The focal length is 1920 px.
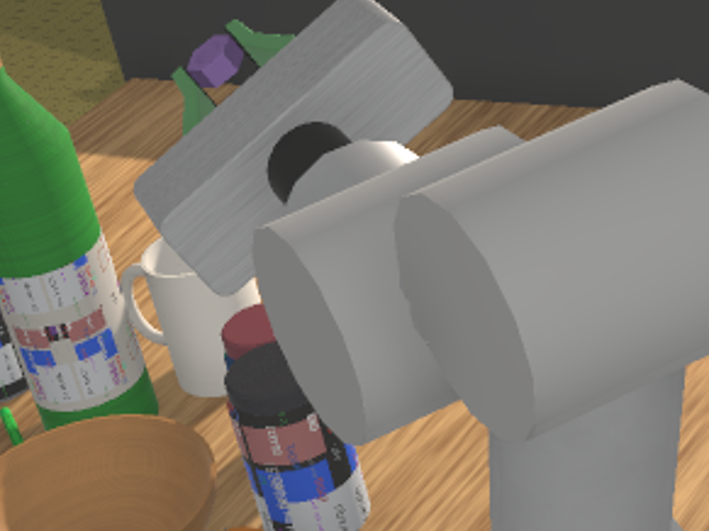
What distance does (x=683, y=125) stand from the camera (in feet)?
2.25

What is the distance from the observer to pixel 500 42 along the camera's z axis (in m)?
1.73

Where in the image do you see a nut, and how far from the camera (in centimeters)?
[215, 62], 102.8 centimeters

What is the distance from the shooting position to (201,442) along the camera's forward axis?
1283 millimetres

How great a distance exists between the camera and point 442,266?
691mm

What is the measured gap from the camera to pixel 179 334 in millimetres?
1418

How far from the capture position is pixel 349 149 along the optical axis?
2.731 feet

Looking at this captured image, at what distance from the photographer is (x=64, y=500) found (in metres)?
1.33

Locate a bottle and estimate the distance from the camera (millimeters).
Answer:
(45, 249), 1325 millimeters

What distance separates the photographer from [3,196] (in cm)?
130.2
